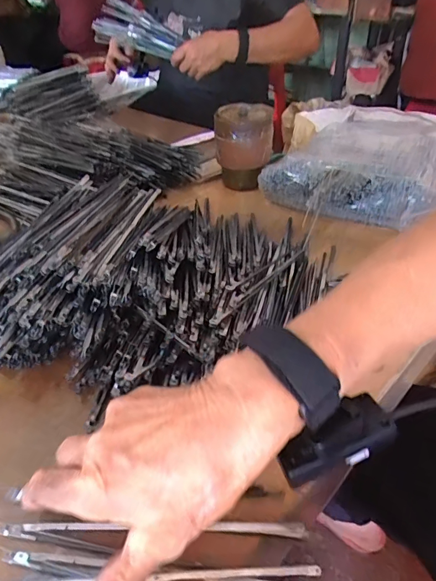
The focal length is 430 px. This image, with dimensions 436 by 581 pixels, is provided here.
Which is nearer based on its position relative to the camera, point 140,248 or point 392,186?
point 140,248

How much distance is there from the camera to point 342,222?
567 mm

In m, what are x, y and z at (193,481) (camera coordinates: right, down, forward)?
(-0.012, 0.095, 0.213)

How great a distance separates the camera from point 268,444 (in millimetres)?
217

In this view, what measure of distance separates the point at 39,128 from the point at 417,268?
61.9cm

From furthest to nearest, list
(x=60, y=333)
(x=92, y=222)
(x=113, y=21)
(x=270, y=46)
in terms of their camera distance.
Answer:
(x=270, y=46)
(x=113, y=21)
(x=92, y=222)
(x=60, y=333)

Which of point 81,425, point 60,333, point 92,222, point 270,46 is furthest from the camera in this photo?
point 270,46

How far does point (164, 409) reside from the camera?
0.783 feet

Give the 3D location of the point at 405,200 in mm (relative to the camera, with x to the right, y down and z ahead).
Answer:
(224, -107, 513)

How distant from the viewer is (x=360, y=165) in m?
0.548

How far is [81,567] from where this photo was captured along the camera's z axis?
0.255 metres

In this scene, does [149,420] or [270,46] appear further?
[270,46]

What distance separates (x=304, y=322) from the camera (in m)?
0.248

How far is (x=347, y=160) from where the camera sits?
558 millimetres

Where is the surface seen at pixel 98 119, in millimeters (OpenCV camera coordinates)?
(-222, -318, 802)

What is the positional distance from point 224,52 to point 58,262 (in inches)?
33.63

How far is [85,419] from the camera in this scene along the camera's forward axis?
1.112 ft

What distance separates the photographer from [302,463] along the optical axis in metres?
0.246

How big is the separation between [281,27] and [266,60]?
0.416 ft

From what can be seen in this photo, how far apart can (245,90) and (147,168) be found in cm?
60.8

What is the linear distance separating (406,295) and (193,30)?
3.920 feet

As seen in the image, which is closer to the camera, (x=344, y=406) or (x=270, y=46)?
(x=344, y=406)

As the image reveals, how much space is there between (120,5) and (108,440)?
1.052 metres
